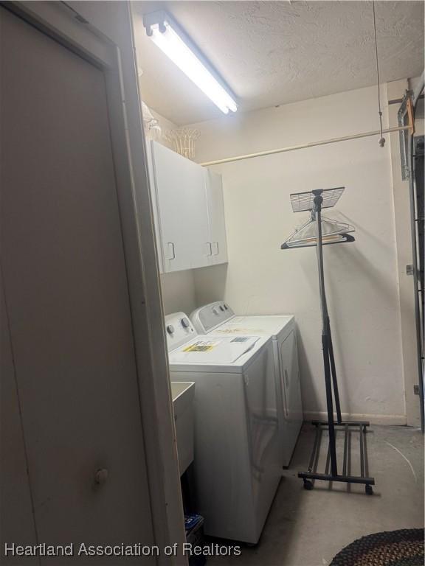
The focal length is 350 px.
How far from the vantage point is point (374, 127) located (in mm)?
2762

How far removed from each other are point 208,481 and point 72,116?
5.75 ft

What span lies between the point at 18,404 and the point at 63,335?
166 mm

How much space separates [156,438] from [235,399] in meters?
0.77

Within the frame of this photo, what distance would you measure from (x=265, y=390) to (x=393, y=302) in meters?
1.44

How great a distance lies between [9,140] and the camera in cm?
69

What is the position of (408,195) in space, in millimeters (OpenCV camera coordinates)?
(1478, -660, 2674)

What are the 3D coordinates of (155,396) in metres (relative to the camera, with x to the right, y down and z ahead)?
(-0.17, 0.33, 1.03)

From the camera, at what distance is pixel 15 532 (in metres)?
0.65

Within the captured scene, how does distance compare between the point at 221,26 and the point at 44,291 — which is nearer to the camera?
the point at 44,291

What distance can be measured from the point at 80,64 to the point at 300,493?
7.99 feet

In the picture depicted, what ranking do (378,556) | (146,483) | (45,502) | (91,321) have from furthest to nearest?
(378,556) > (146,483) > (91,321) > (45,502)

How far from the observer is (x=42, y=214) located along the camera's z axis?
753 mm

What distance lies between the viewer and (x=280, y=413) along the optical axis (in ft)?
7.56

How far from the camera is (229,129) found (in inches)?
121

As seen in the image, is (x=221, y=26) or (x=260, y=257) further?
(x=260, y=257)

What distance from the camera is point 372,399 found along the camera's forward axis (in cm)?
293

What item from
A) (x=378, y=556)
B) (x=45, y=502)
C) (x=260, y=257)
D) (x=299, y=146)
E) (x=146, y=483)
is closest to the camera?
(x=45, y=502)

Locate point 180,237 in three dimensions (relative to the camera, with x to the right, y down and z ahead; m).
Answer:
(-0.21, -0.29, 2.27)

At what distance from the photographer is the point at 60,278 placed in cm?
79

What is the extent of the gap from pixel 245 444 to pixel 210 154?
2.41 m

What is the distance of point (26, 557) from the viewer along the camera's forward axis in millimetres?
667
